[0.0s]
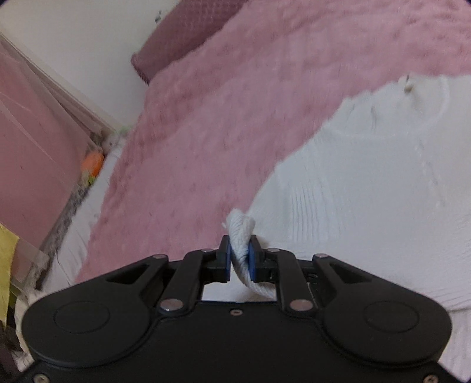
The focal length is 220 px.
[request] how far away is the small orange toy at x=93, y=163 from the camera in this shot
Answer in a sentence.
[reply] The small orange toy at x=93, y=163 is at a depth of 1110 mm.
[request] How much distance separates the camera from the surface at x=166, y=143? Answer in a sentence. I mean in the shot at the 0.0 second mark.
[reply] The estimated depth of the surface at x=166, y=143 from the camera is 826 mm.
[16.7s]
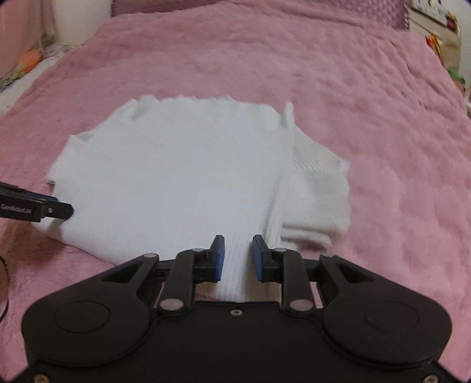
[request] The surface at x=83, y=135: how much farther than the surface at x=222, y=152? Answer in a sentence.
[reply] How much farther the surface at x=83, y=135 is than the surface at x=222, y=152 from the camera: 38 mm.
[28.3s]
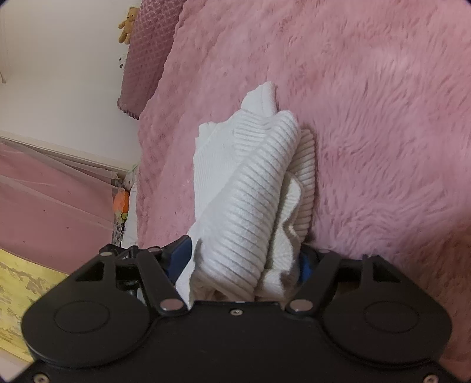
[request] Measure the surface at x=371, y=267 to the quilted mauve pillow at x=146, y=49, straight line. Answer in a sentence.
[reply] Measured point to point, the surface at x=371, y=267 and the quilted mauve pillow at x=146, y=49 are 1633 mm apart.
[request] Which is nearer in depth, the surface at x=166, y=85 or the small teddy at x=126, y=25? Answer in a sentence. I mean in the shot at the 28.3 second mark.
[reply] Out of the surface at x=166, y=85 and the small teddy at x=126, y=25, closest to the camera is the surface at x=166, y=85.
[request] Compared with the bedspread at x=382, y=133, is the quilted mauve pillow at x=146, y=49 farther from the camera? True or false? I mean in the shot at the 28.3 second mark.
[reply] true
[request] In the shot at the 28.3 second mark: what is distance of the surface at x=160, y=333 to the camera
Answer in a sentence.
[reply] The distance between the camera and the surface at x=160, y=333 comes out to 46 mm.
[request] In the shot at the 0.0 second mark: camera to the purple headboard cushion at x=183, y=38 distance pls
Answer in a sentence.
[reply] The purple headboard cushion at x=183, y=38 has a depth from the camera of 1155 mm.
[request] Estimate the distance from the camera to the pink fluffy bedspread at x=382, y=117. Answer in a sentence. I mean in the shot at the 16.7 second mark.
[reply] The picture puts the pink fluffy bedspread at x=382, y=117 at a depth of 341 mm.
